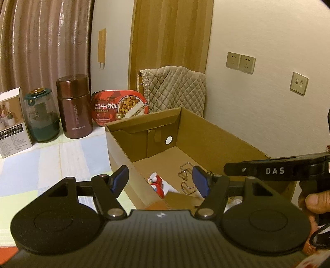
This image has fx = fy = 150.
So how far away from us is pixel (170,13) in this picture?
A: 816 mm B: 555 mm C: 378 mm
B
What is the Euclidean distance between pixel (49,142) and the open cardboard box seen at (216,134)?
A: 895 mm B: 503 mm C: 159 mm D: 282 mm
B
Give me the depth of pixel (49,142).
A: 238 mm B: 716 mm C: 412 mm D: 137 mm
C
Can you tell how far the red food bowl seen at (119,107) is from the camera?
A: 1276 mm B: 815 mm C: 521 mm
C
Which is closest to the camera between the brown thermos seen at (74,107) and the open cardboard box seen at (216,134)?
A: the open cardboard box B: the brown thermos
A
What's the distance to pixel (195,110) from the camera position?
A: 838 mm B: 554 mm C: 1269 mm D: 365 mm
A
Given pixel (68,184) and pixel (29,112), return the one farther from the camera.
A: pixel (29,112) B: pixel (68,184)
A
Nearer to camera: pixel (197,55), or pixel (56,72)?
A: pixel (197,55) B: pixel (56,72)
A
